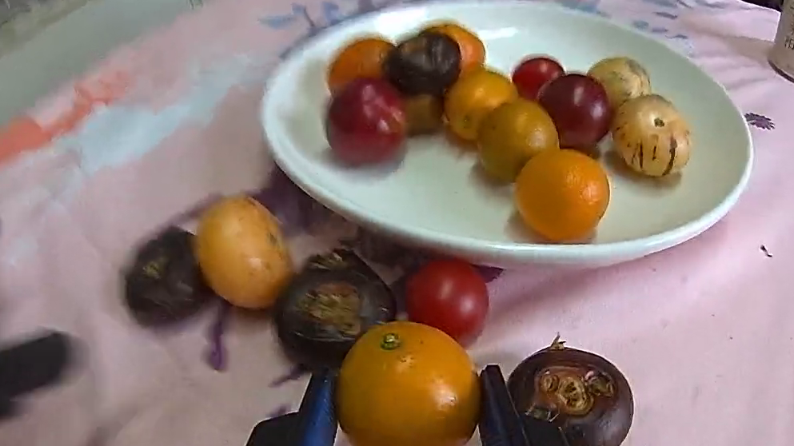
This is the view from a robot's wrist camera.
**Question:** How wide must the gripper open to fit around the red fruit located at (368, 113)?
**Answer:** approximately 3.6 centimetres

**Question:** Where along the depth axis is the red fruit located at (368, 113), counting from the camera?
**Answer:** approximately 21.0 centimetres

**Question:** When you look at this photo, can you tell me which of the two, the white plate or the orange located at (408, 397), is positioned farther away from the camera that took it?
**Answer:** the white plate

